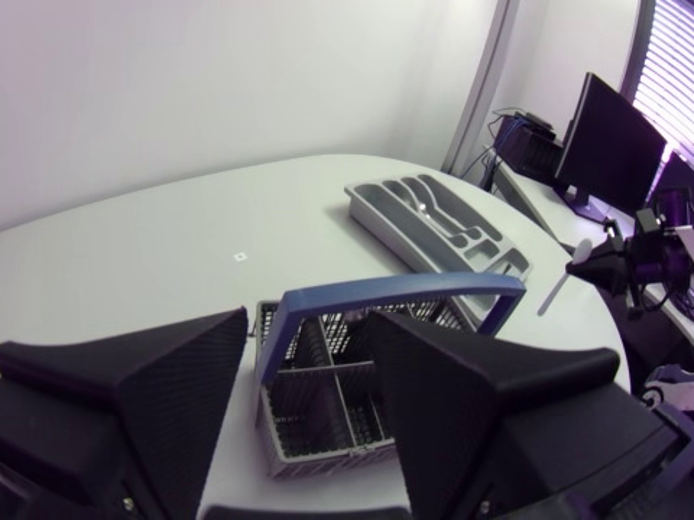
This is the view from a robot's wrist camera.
Input: The spot at <191, 470>: less than 0.1 metres from camera?
Output: Yes.
Input: Is the spot at <540, 191> more remote from the camera than the spot at <81, 247>?
Output: Yes.
Input: Out of the spot at <178, 104> and the spot at <367, 80>, which one is the farther away? Reply in plain English.
Output: It would be the spot at <367, 80>.
